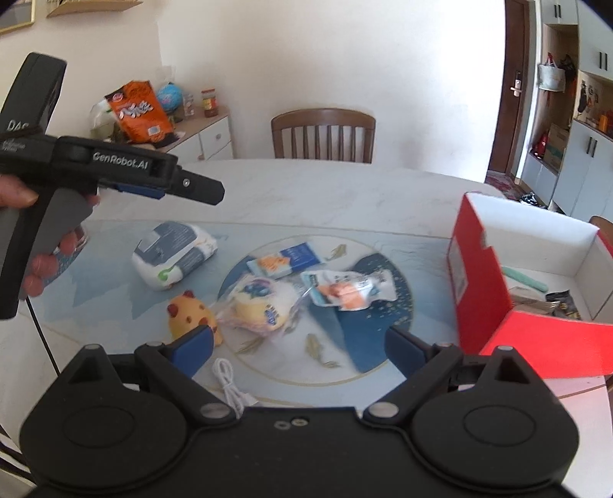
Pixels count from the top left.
Horizontally in the image, the red box near [503, 223] is, relative to the cake packet near [349, 291], to the right.
The horizontal direction the red box near [503, 223] must move in the image to reach the blue biscuit packet near [292, 260] is left.
